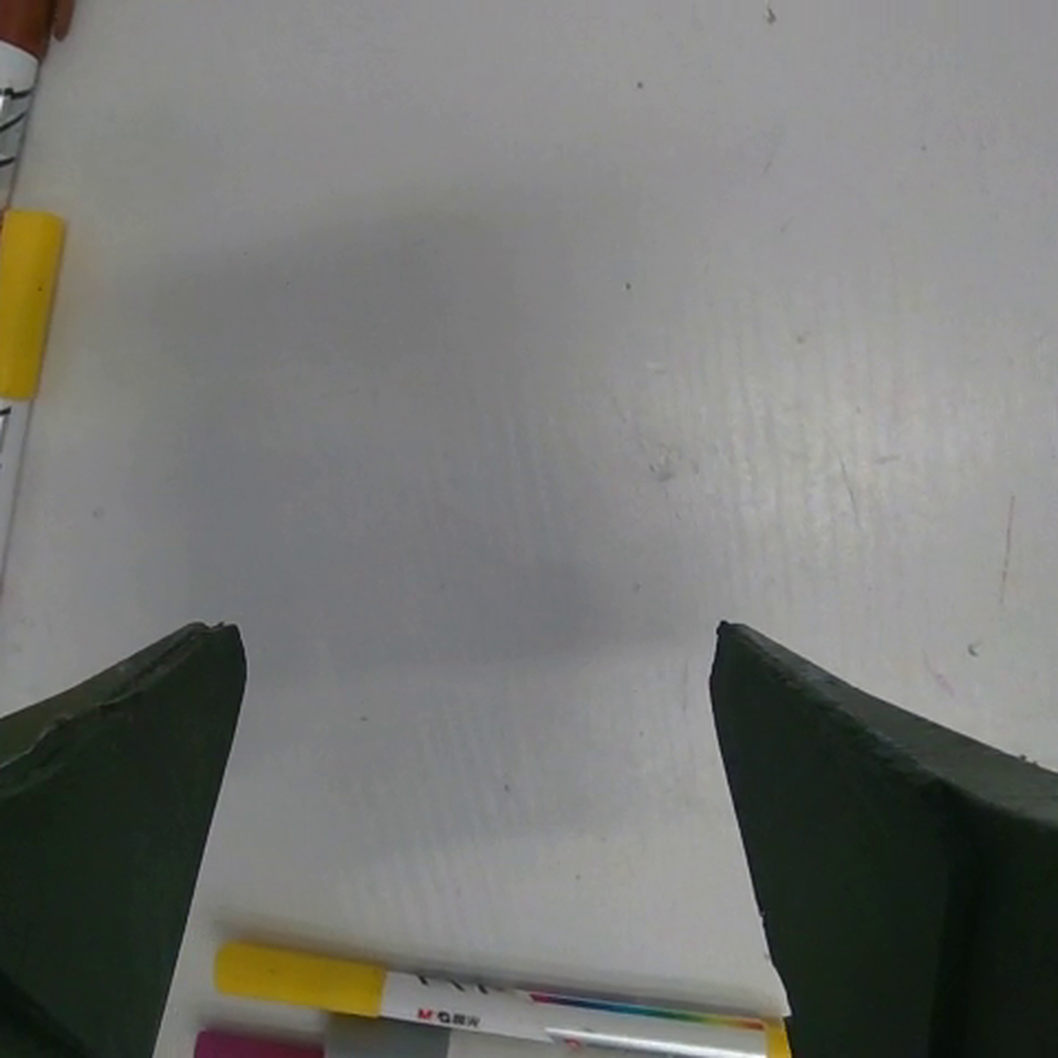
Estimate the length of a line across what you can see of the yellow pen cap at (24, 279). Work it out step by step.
Real size: about 4.2 cm
Endpoints: (5, 398), (36, 211)
Size in the image = sqrt((36 - 5)^2 + (398 - 211)^2) = 190 px
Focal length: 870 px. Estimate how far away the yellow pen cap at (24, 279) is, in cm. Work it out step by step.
Distance from the camera = focal length * real size / size in the image = 870 * 4.2 / 190 = 19.2 cm
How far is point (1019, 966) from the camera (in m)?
0.064
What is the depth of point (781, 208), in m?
0.184
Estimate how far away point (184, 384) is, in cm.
19.9
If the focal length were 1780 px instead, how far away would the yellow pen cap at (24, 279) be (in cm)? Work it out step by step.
Distance from the camera = focal length * real size / size in the image = 1780 * 4.2 / 190 = 39.3 cm
